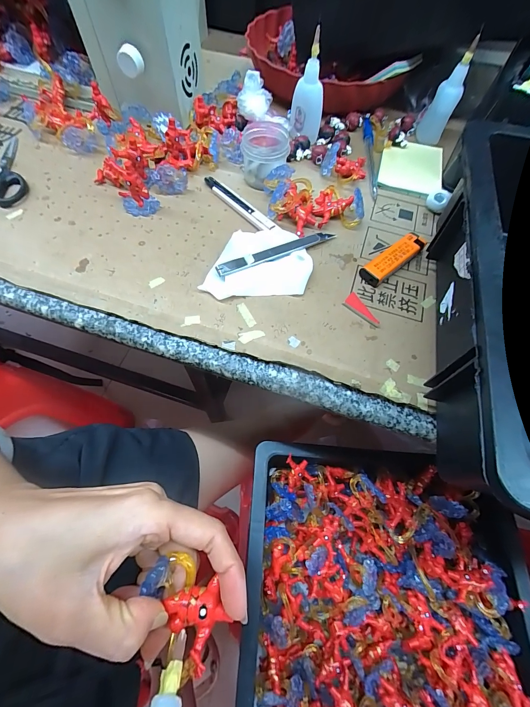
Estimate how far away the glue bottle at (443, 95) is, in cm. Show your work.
Opposite edges: (479, 32), (422, 144)
Actual span parallel to the image plane ≈ 15.5 cm
Span in pixels = √((479 − 422)² + (144 − 32)²) = 126 px
Focal length ≈ 300 px
Distance from the camera = focal length × actual span ÷ span in pixels = 300 × 15.5 ÷ 126 = 36.9 cm
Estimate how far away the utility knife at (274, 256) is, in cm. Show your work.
Opposite edges: (217, 273), (329, 233)
Actual span parallel to the image plane ≈ 12.0 cm
Span in pixels = √((329 − 217)² + (273 − 233)²) = 119 px
Distance from the camera = focal length × actual span ÷ span in pixels = 300 × 12.0 ÷ 119 = 30.3 cm
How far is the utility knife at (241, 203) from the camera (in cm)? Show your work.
Opposite edges: (204, 178), (270, 230)
Actual span parallel to the image plane ≈ 9.5 cm
Span in pixels = √((270 − 204)² + (230 − 178)²) = 84 px
Distance from the camera = focal length × actual span ÷ span in pixels = 300 × 9.5 ÷ 84 = 33.9 cm
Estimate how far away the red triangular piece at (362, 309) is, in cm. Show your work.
Opposite edges: (347, 296), (378, 327)
Actual span parallel to the image plane ≈ 4.0 cm
Span in pixels = √((378 − 347)² + (327 − 296)²) = 44 px
Distance from the camera = focal length × actual span ÷ span in pixels = 300 × 4.0 ÷ 44 = 27.3 cm
